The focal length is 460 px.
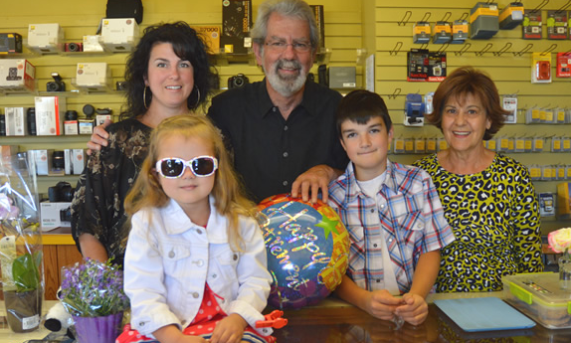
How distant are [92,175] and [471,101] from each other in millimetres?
1816

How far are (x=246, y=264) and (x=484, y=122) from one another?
60.4 inches

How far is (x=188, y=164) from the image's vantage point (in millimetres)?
1404

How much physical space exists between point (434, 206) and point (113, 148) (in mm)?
1372

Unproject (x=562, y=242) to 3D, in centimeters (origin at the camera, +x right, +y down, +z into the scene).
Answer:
(93, 24, 157)

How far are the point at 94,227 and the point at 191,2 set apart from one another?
3.20 meters

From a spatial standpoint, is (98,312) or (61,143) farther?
(61,143)

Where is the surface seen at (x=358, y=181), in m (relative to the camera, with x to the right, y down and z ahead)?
(0.31, 0.04, 1.97)

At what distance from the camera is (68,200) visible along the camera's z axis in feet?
13.5

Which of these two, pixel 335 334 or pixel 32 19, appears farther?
pixel 32 19

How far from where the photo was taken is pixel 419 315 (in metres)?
1.53

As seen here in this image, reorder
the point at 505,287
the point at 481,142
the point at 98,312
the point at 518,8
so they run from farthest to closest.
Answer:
1. the point at 518,8
2. the point at 481,142
3. the point at 505,287
4. the point at 98,312

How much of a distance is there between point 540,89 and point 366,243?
3.26 metres

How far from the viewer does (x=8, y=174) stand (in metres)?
1.57

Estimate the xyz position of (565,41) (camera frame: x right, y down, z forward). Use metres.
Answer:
(2.53, -1.18, 4.21)

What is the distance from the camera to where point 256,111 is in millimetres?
2535

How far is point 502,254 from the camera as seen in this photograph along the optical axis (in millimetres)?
2154

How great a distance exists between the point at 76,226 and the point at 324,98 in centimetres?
142

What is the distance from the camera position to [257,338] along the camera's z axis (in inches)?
51.4

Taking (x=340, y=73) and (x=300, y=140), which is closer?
(x=300, y=140)

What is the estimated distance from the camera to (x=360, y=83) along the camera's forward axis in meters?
4.52

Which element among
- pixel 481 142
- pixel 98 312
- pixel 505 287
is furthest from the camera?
pixel 481 142

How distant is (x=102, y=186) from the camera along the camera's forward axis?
76.6 inches
